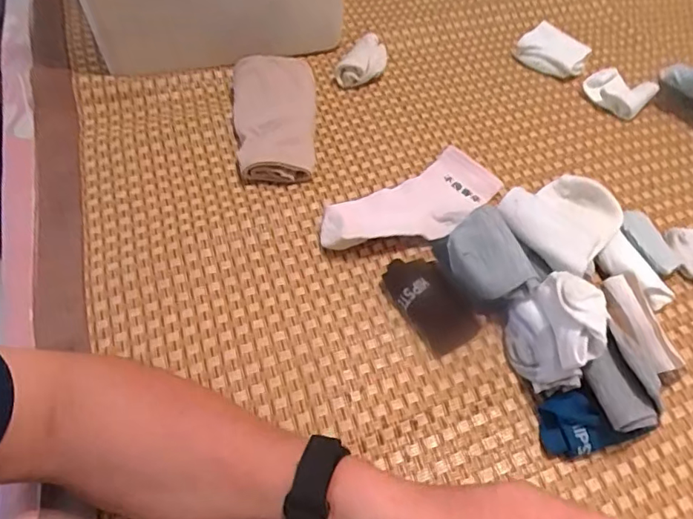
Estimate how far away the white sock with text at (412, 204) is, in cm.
52.8
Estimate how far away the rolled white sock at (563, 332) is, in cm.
40.5
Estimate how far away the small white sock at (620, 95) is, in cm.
68.0
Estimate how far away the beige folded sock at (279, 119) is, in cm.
58.6
